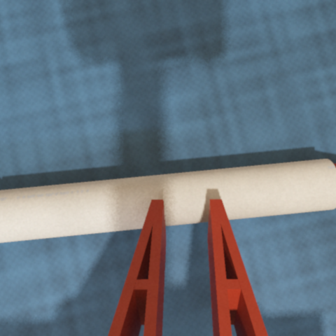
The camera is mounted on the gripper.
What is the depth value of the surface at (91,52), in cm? 12.5 cm.
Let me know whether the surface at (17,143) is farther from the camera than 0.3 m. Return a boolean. False
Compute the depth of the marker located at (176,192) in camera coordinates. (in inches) 4.1 in.
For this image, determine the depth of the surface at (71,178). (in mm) 120 mm.
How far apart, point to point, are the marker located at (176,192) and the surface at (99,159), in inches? 1.3 in.
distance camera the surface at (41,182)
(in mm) 121 mm.
